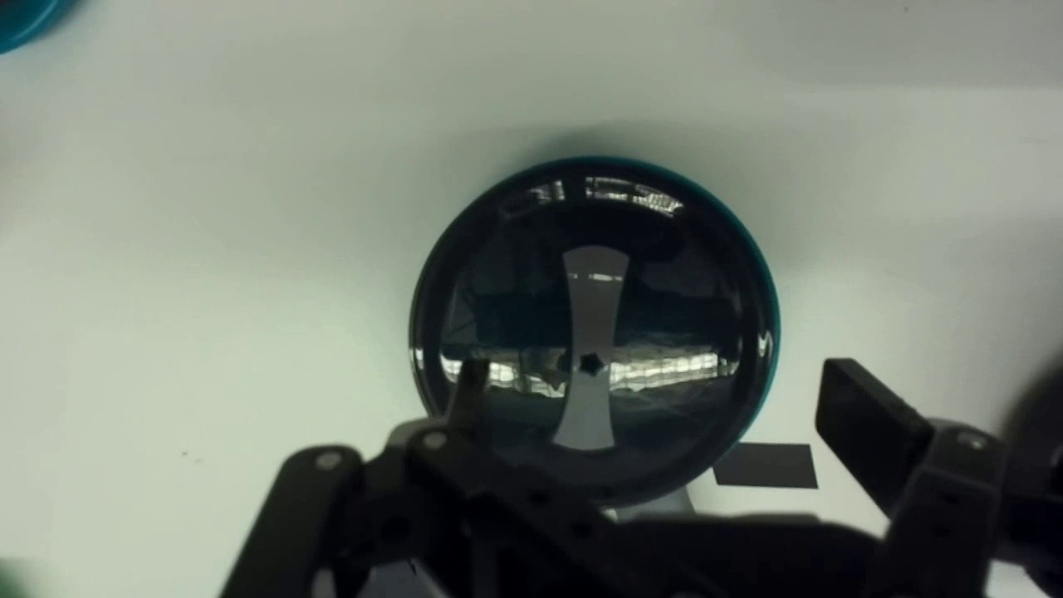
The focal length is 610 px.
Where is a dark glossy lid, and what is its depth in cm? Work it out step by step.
Position in the image: (595, 283)
Edge pixels: (436, 245), (763, 397)
Span in the image = √((763 - 436)² + (397 - 245)²) = 361 px
Actual span ≈ 12.0 cm
Distance = focal length × actual span / span in the image = 610 × 12.0 / 361 = 20.3 cm
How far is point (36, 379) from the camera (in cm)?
24.4
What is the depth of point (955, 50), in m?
0.19
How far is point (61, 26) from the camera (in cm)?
20.7
